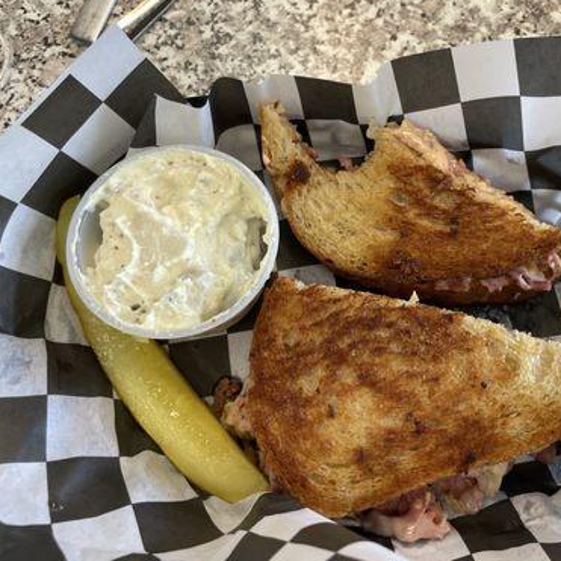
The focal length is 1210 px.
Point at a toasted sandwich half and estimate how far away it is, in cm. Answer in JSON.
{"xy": [407, 402], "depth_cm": 41.6}
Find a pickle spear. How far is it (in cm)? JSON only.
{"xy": [165, 399], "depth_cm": 44.4}
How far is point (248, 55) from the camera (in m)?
0.496
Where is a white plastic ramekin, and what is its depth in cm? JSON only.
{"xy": [92, 238], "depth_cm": 44.8}
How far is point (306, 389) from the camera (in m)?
0.425
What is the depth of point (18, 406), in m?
0.431
